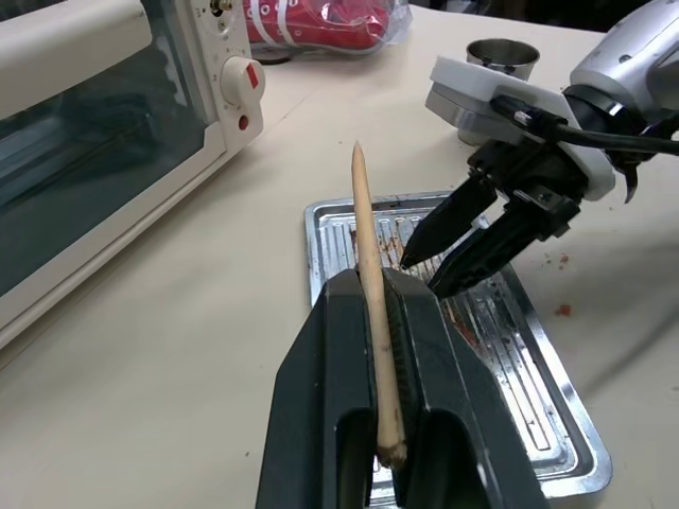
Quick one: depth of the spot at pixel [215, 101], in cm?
It's about 30.9 cm away.

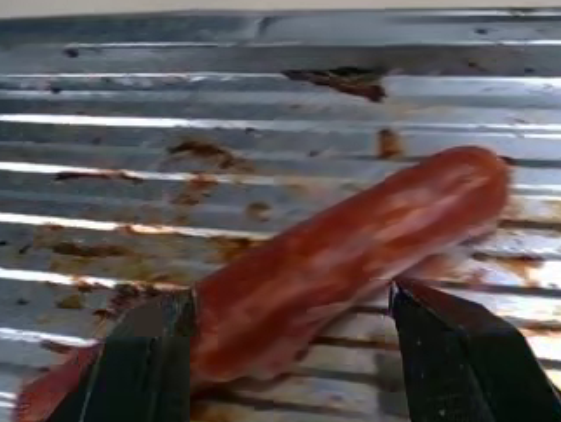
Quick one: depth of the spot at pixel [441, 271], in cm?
It's about 12.3 cm away.

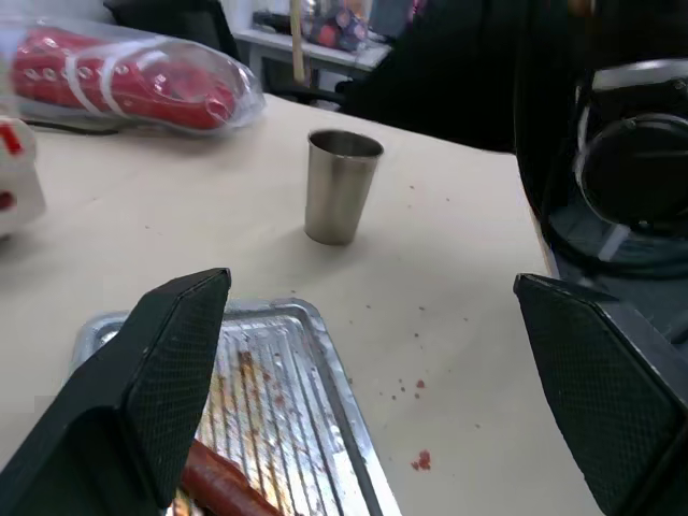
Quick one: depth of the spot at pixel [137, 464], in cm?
It's about 6.1 cm away.

